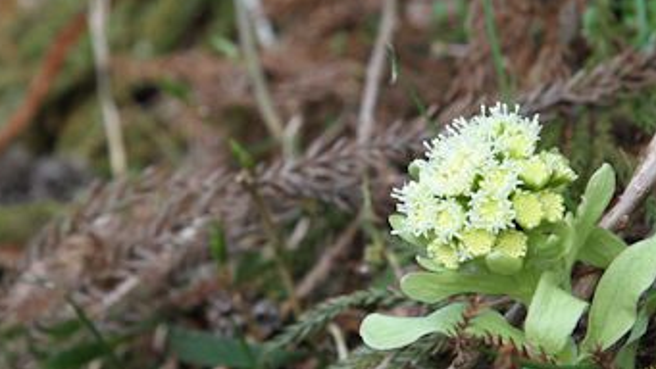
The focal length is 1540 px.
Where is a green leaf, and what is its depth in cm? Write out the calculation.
Position in the image: (464, 285)
Edge pixels: (401, 285), (533, 285)
Size in the image = 533 - 401 = 132 px
True size ≈ 4.3 cm
Depth = focal length * true size / size in the image = 1540 * 4.3 / 132 = 50.2 cm
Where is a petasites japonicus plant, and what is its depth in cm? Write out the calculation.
Position in the image: (518, 250)
Edge pixels: (410, 181), (645, 327)
Size in the image = sqrt((645 - 410)^2 + (327 - 181)^2) = 277 px
True size ≈ 8.7 cm
Depth = focal length * true size / size in the image = 1540 * 8.7 / 277 = 48.4 cm
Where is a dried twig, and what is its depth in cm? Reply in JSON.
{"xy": [100, 49], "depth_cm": 90.7}
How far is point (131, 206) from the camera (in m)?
0.690
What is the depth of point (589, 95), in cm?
60.2
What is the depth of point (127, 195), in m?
0.677
